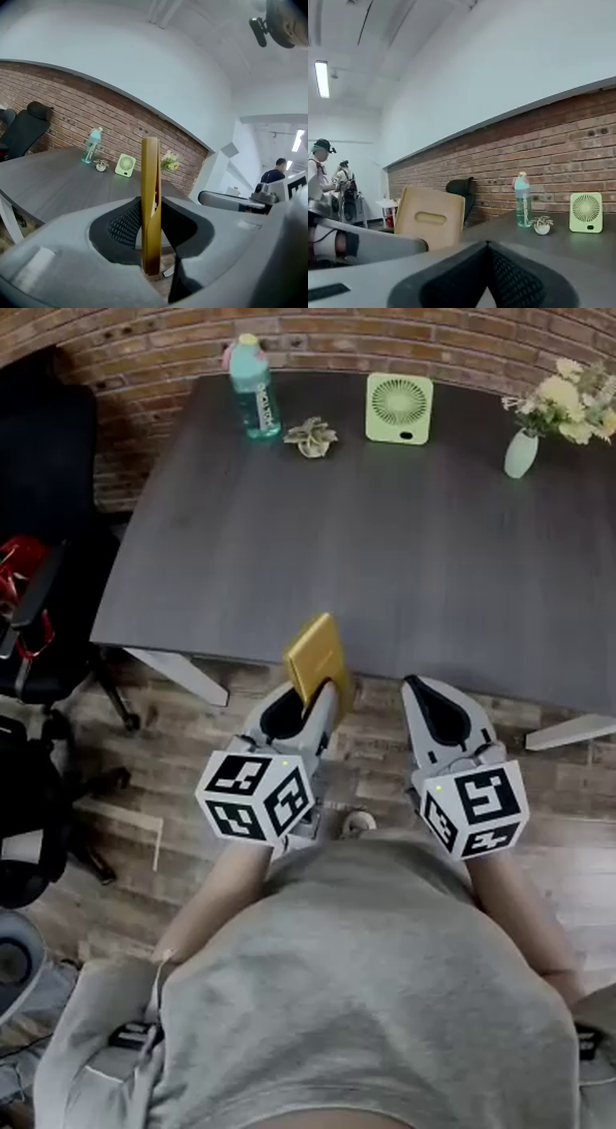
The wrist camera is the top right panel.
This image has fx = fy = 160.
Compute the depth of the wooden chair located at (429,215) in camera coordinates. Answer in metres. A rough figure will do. Roughly 0.19 metres from the viewpoint.
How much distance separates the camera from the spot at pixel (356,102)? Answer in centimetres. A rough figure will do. Around 385 centimetres.
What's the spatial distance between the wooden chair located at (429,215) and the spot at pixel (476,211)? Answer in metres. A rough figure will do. That's roughly 1.25 metres.
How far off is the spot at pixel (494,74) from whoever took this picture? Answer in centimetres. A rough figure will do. Roughly 108 centimetres from the viewpoint.
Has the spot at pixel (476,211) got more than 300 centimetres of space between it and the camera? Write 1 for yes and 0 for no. 0
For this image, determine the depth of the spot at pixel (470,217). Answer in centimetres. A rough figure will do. Maybe 142 centimetres.
